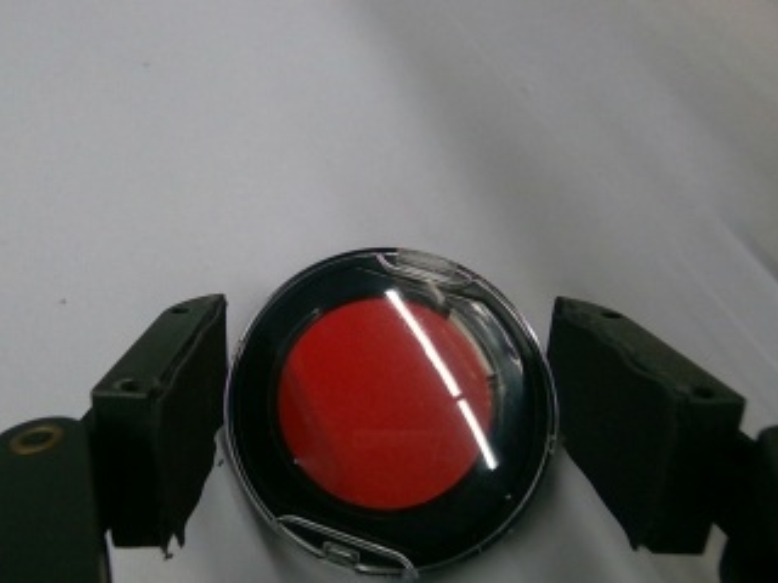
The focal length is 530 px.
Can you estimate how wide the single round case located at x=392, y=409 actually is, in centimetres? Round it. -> 6 cm.
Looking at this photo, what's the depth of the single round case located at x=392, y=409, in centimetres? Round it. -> 10 cm.
